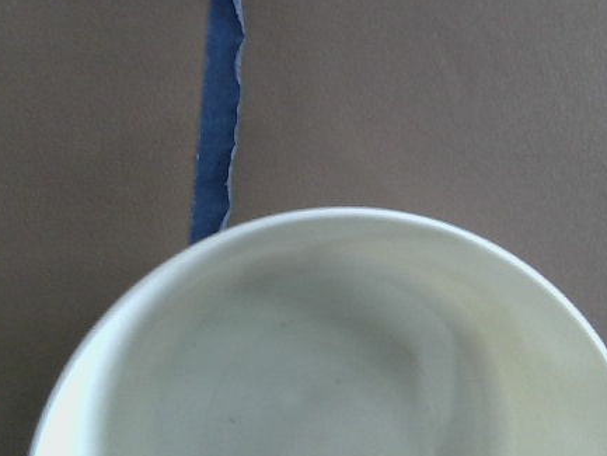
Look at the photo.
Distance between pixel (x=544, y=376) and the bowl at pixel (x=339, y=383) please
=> Roughly 5.2 cm.
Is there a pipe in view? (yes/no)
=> No.
